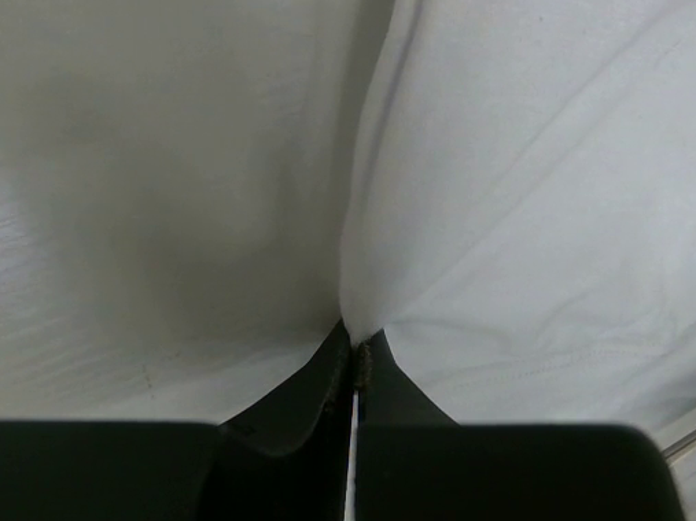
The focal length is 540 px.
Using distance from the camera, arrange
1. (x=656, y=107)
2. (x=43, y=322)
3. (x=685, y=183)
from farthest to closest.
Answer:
(x=685, y=183) > (x=656, y=107) > (x=43, y=322)

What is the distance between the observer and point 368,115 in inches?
4.45

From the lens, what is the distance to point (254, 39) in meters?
0.09

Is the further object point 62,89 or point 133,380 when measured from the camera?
point 133,380

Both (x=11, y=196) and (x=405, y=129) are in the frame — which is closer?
(x=11, y=196)

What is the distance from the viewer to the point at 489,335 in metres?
0.18

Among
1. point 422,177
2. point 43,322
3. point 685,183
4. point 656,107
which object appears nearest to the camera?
point 43,322

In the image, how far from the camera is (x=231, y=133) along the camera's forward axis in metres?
0.10

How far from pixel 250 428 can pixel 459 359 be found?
0.12 m

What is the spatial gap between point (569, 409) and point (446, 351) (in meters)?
0.12

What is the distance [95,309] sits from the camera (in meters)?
0.11

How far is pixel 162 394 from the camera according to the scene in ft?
0.45

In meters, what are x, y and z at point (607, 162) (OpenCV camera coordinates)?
(0.079, -0.030, 0.159)

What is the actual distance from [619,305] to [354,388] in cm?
16.6

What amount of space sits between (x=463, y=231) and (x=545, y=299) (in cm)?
5.9

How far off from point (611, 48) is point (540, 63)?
2.3cm

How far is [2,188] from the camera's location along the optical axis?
3.61 inches

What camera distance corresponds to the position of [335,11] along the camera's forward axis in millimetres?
96

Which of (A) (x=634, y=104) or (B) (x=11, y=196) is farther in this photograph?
(A) (x=634, y=104)

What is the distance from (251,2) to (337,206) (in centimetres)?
4.7

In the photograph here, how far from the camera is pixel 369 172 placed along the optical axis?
12.2 centimetres

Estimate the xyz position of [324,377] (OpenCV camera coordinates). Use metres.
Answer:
(-0.004, 0.021, 0.099)

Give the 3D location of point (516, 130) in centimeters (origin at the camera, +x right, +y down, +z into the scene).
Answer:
(4.3, -3.3, 13.5)
